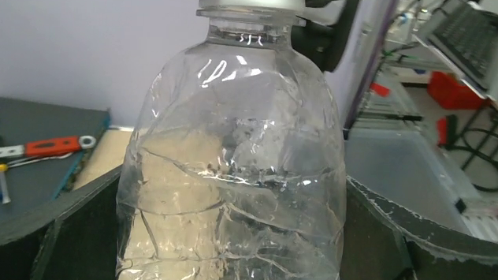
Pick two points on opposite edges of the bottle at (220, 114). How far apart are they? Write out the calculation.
Physical span ~ 6.1 cm
Edges: (139, 114), (337, 114)
Apparent span = 337 - 139 = 198 px
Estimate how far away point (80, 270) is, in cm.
9.5
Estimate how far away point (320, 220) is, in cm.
9.9
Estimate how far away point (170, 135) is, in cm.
9.5
